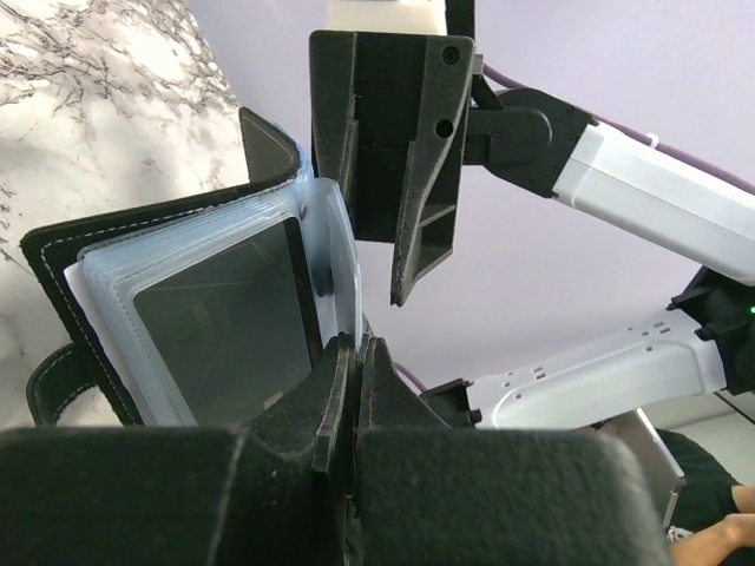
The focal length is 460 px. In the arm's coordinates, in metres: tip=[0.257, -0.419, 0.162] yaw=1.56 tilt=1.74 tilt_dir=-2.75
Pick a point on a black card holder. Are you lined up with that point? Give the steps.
Black card holder: at (59, 374)
Where the gripper would land, going straight down: (218, 401)
Error right in the image: about -0.019 m
Error up in the image: about 0.036 m
Image right, in the arm's axes = (cos(yaw), sin(yaw)) = (cos(1.56), sin(1.56)) = (0.011, 1.000)
Image up, in the arm's axes = (-sin(yaw), cos(yaw)) = (-1.000, 0.011)
Move = error right * image right + error up * image up = -0.019 * (0.011, 1.000) + 0.036 * (-1.000, 0.011) = (-0.036, -0.019) m
New position = tip + move = (0.257, -0.419) + (-0.036, -0.019) = (0.221, -0.438) m
Distance to move = sqrt((-0.036)^2 + (-0.019)^2) = 0.041 m
Lined up (within 0.02 m)? 0.041 >= 0.02, so no
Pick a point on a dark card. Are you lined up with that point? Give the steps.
Dark card: at (231, 324)
Where the gripper would land, going straight down: (218, 401)
Error right in the image: about -0.020 m (as if seen from straight overhead; perspective puts the point's pixel right of the landing spot)
Error up in the image: about 0.011 m
Image right, in the arm's axes = (cos(yaw), sin(yaw)) = (cos(1.56), sin(1.56)) = (0.011, 1.000)
Image up, in the arm's axes = (-sin(yaw), cos(yaw)) = (-1.000, 0.011)
Move = error right * image right + error up * image up = -0.020 * (0.011, 1.000) + 0.011 * (-1.000, 0.011) = (-0.011, -0.020) m
New position = tip + move = (0.257, -0.419) + (-0.011, -0.020) = (0.246, -0.439) m
Distance to move = sqrt((-0.011)^2 + (-0.020)^2) = 0.023 m
Lined up (within 0.02 m)? 0.023 >= 0.02, so no
